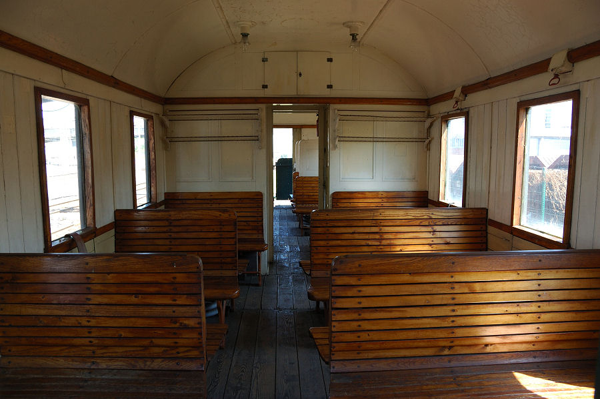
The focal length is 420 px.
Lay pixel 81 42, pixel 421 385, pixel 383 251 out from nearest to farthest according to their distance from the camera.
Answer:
pixel 421 385 < pixel 81 42 < pixel 383 251

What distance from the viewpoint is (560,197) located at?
13.6ft

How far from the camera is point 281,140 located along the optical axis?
18391mm

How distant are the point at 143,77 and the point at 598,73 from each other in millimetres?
5275

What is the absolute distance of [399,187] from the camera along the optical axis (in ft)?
25.5

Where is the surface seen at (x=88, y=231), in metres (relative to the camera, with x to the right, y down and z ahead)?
(-2.24, 0.34, 4.49)

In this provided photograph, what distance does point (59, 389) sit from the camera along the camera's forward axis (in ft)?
9.07

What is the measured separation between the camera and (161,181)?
712cm

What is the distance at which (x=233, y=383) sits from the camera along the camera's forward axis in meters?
3.76

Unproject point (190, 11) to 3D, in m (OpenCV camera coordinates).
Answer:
(-1.33, -2.29, 5.14)

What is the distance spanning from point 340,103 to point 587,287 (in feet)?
16.9

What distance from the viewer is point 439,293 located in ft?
9.44

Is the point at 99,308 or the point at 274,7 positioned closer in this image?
the point at 99,308

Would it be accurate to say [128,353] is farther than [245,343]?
No

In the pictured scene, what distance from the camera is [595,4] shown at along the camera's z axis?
3.25 meters

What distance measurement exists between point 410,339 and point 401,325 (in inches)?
5.0

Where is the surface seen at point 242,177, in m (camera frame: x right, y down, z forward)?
(-1.02, -0.39, 7.46)

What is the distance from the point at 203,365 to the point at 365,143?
18.1 feet

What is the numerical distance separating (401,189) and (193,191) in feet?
12.3

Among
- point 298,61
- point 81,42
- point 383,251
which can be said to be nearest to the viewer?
point 81,42

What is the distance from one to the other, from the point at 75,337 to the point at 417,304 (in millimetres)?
2354

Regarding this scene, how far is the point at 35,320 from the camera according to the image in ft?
9.53

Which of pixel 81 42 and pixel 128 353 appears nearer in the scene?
pixel 128 353
